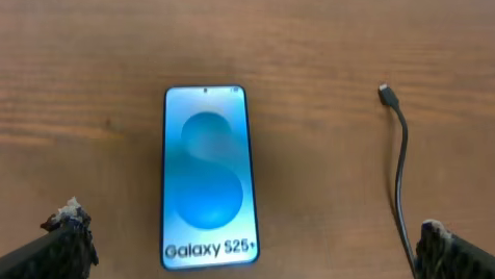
What advance is still needed to bring the fingertips level with the phone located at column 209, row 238 in inches?
=> 5.0
How far across, left or right, is the phone from the jaws in inches?
=> 1.5 left
